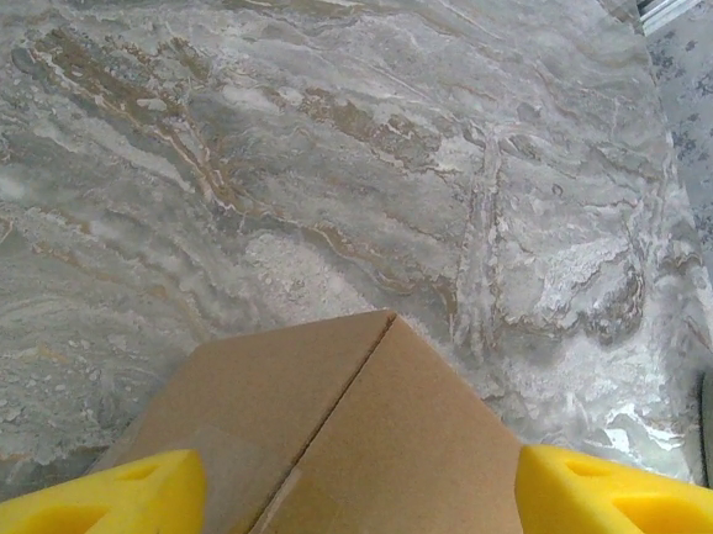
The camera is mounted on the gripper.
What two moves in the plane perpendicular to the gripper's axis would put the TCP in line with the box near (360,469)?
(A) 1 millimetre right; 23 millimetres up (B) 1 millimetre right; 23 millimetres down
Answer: (B)
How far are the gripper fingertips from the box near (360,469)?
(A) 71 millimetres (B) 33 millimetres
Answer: (B)
